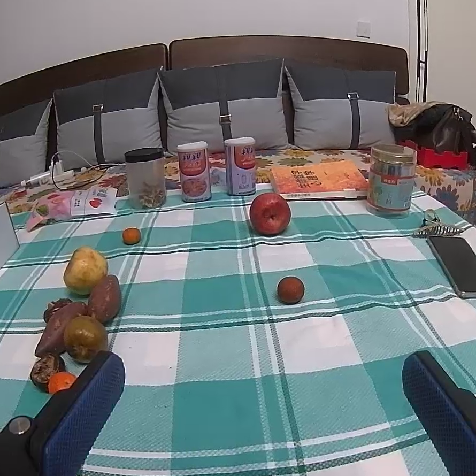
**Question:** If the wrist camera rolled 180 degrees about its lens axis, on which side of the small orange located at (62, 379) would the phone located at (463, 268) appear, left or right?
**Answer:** left

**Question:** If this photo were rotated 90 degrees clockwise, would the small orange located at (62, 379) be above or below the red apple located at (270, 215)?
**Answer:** above

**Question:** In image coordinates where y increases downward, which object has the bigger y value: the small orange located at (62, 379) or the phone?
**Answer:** the small orange

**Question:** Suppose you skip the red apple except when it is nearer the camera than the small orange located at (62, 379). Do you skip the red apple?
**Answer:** yes

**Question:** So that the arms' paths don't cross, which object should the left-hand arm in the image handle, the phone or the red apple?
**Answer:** the red apple

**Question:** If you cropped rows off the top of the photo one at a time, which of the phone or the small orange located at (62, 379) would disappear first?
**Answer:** the phone

